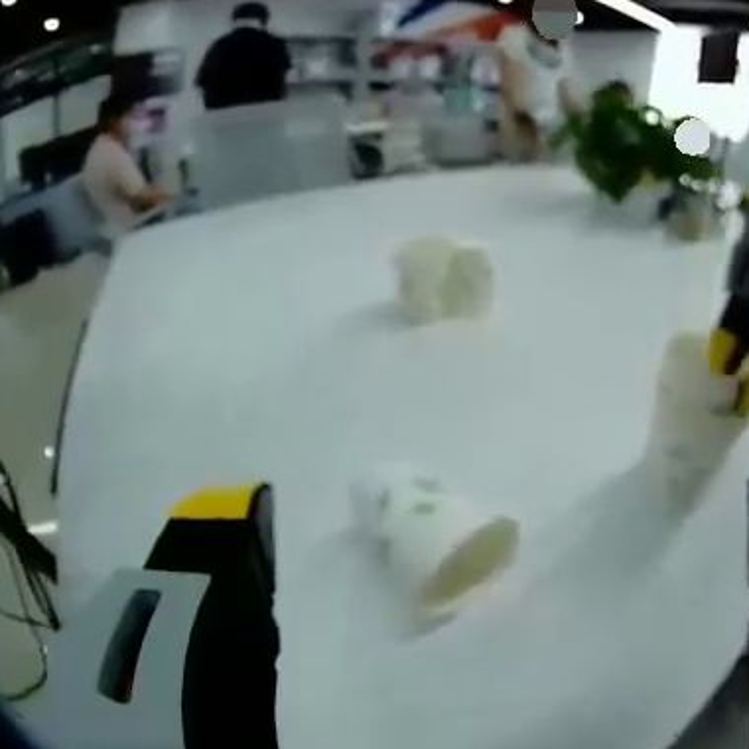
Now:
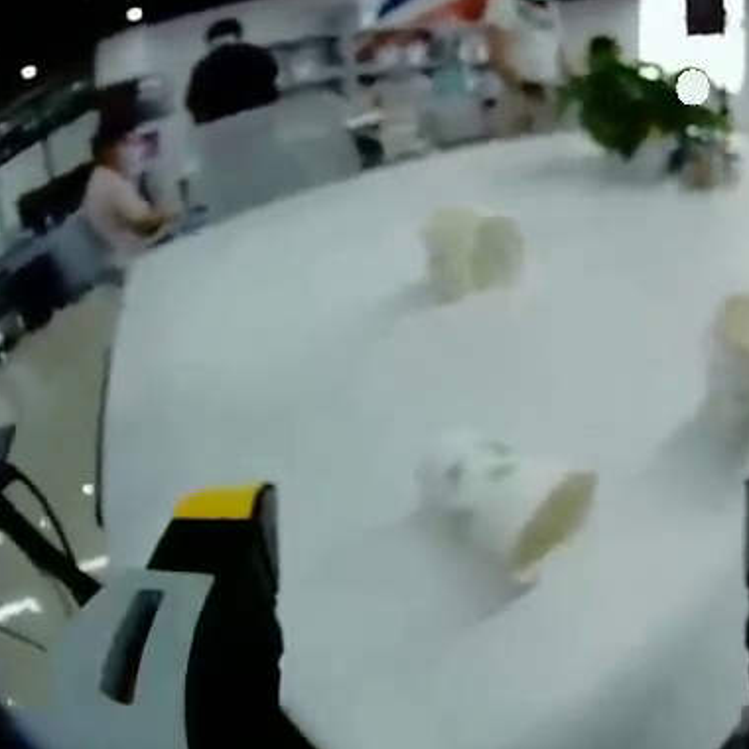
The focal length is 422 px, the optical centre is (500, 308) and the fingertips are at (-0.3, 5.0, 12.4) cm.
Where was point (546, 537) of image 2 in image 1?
[466, 575]
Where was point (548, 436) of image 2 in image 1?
[485, 475]
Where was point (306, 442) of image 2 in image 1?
[256, 446]
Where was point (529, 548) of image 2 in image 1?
[447, 585]
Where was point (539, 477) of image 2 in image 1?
[464, 517]
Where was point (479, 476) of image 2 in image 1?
[403, 508]
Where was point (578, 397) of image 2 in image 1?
[521, 438]
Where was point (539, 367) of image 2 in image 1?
[488, 404]
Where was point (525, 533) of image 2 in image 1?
[442, 570]
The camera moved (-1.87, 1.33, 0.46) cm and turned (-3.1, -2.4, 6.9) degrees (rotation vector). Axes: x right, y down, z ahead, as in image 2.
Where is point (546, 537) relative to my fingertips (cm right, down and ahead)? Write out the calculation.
Same point in image 1: (466, 575)
Lens distortion: too large to triangulate
Depth by eye ≈ 21.3 cm
Right of the camera ≈ 2.6 cm
Down from the camera ≈ 13.0 cm
From the fingertips = (right, down, depth) - fingertips = (2.6, 13.0, 21.3) - (-0.3, 5.0, 12.4) = (2.9, 8.0, 8.9) cm
Is that point where the fingertips would close? no
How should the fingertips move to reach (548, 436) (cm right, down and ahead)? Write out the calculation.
Same point in image 1: (485, 475)
Lens distortion: small
Corrected for the turn = (485, 475) rotated by (3.1, 2.4, -6.9) degrees = (521, 449)
Shift in x = 521 - 548 = -27 px
Pixels from centre = 521 - 500 = 21 px
Depth = (focal length * move right - pixels from centre * move ahead) / shift = (422 * (-1.87) - 21 * 0.46) / (-27) = (-789.14 - 9.66) / (-27) = -798.8 / (-27) = 29.6 cm
Right of the camera ≈ 3.5 cm
Down from the camera ≈ 9.4 cm
From the fingertips = (right, down, depth) - fingertips = (3.5, 9.4, 29.6) - (-0.3, 5.0, 12.4) = (3.8, 4.4, 17.2) cm
Is that point where the fingertips would close? no
